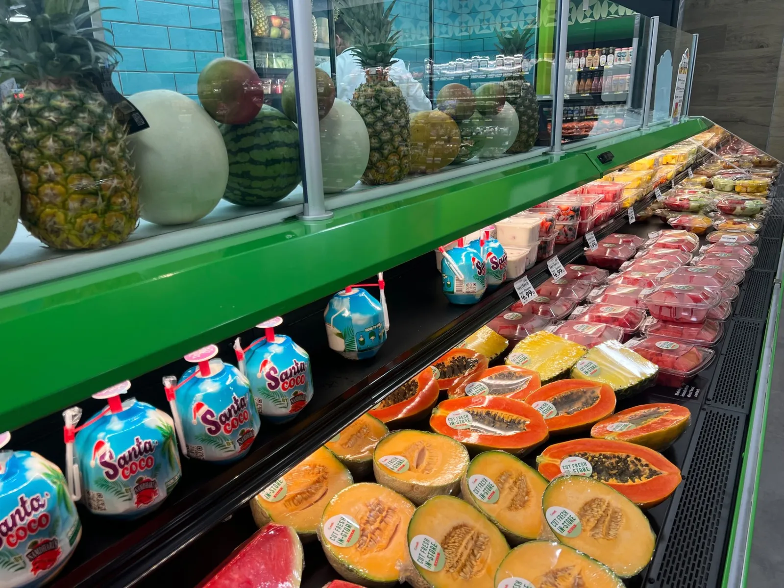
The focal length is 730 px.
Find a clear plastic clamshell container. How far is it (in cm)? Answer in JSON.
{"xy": [673, 358], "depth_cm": 149.6}
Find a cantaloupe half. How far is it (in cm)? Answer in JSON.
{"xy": [599, 523], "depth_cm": 102.3}
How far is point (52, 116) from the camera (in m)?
0.663
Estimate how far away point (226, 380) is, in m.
0.876
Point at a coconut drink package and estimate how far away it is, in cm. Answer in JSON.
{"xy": [121, 455], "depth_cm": 78.8}
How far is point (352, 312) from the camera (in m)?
1.073
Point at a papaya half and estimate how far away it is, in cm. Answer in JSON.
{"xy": [615, 467], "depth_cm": 114.2}
